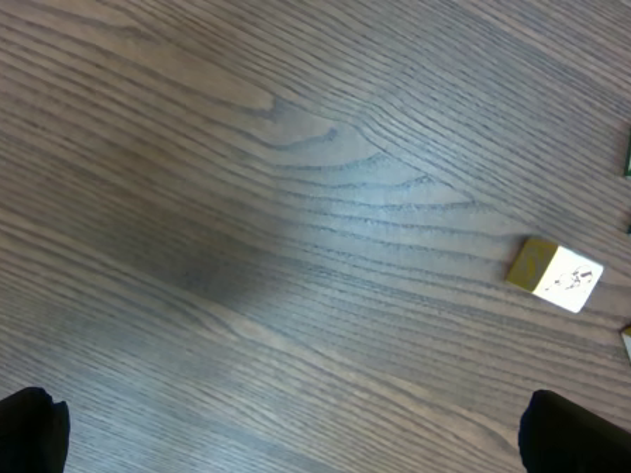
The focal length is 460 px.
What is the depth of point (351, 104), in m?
0.258
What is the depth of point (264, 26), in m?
0.248
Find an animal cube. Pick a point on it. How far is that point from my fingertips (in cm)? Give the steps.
Where the fingertips would meet: at (273, 416), depth ≈ 9.5 cm
Animal cube: at (552, 272), depth ≈ 25.0 cm
Forward = object depth − fingertip depth = 25.0 − 9.5 = 15.5 cm
Right of the fingertips ≈ 15.2 cm
Down from the fingertips ≈ -2.4 cm
Straight-line distance = √(forward² + right² + down²) = √(15.5² + 15.2² + (-2.4)²) = 21.8 cm
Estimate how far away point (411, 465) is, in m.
0.303
